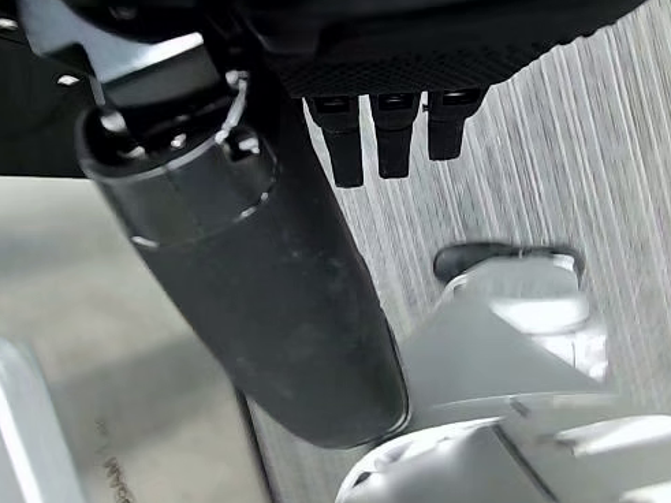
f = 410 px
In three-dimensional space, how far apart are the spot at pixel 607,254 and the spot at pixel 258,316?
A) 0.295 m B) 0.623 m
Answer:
B)
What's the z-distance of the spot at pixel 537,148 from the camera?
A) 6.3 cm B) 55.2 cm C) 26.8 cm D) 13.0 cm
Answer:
B)
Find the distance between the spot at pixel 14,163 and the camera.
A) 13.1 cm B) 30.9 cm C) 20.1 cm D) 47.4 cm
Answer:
C)
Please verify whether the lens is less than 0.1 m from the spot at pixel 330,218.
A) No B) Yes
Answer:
B)
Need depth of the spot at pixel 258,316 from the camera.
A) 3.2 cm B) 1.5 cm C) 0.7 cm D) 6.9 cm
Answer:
D)
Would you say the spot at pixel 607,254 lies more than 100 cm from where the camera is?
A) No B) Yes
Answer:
A)
